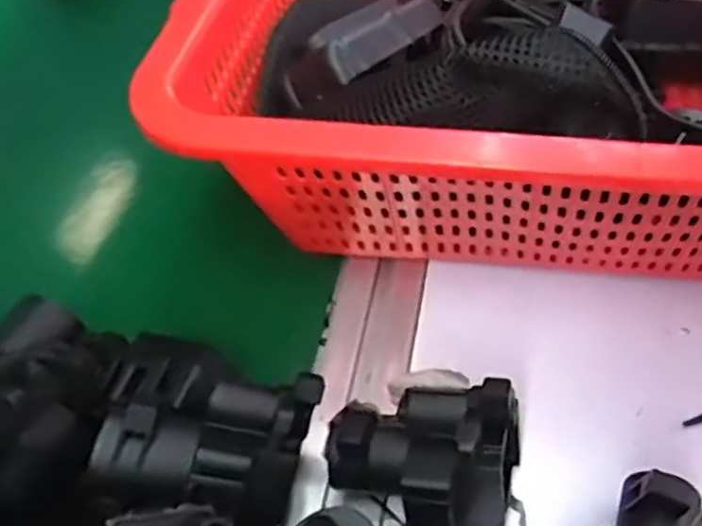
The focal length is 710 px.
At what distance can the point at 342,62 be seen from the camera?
0.32 metres

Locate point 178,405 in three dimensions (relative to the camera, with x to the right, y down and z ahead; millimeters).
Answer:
(-60, 52, 282)

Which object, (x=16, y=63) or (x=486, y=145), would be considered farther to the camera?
(x=16, y=63)

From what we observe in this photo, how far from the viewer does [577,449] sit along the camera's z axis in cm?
29.5

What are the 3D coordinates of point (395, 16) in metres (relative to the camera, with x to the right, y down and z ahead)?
(0.024, -0.126, 0.357)

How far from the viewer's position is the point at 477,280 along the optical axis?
0.35 meters

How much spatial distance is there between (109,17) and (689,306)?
1.783ft

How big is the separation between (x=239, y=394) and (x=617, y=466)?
0.16m

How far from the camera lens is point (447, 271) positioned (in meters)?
0.36

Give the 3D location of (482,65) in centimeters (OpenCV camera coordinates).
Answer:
(5.2, -7.6, 26.6)

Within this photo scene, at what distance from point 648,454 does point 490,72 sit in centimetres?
17.4

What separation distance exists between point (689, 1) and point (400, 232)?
208mm

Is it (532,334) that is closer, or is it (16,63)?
(532,334)

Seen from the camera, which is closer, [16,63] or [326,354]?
[326,354]

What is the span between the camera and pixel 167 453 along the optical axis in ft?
0.89

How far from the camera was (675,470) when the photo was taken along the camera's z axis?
0.932 feet

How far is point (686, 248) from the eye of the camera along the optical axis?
0.971 feet

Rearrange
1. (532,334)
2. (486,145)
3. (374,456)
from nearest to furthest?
(486,145), (374,456), (532,334)

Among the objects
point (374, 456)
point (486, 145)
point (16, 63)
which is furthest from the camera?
point (16, 63)

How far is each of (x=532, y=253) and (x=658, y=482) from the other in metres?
0.12

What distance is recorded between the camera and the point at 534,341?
0.33 m

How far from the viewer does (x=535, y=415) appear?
305 millimetres
